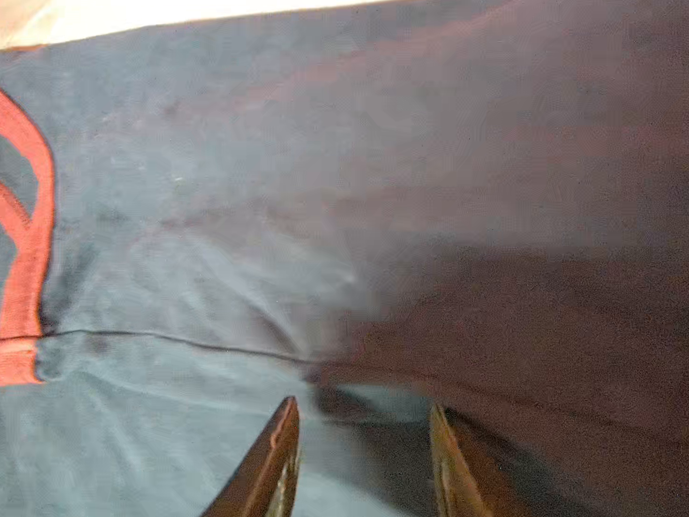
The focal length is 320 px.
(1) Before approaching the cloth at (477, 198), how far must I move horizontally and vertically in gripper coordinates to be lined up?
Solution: Right 3.8cm / up 5.3cm
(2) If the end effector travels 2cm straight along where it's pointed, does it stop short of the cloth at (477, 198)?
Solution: Yep
